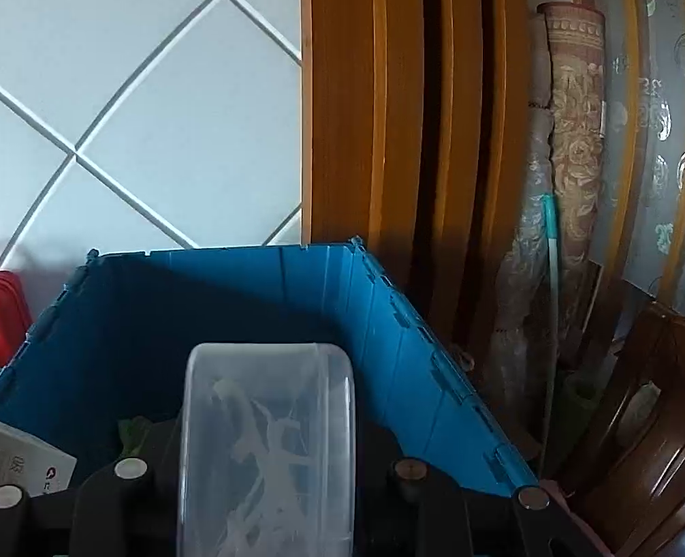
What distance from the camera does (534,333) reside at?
3.568 feet

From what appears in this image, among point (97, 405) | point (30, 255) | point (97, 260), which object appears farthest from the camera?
point (30, 255)

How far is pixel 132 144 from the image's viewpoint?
0.671 metres

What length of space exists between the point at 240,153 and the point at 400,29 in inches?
15.06

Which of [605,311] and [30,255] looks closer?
[30,255]

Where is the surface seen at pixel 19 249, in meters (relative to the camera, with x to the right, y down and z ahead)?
(-0.631, -0.060, 0.644)

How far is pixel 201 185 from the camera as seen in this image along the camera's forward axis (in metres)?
0.755

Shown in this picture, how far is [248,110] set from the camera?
0.736 m

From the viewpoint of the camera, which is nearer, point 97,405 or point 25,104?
point 97,405

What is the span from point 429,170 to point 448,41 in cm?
25.9

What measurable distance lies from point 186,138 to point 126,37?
0.759 feet

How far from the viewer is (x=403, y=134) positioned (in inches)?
28.14

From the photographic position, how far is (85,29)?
1.797 feet

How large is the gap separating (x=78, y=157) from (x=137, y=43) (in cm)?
24.2

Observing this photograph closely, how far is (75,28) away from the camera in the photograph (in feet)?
1.765

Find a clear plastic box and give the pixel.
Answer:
(267, 476)

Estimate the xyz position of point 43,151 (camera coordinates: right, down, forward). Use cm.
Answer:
(-54.0, -24.3, 60.1)

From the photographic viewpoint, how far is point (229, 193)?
0.785 meters
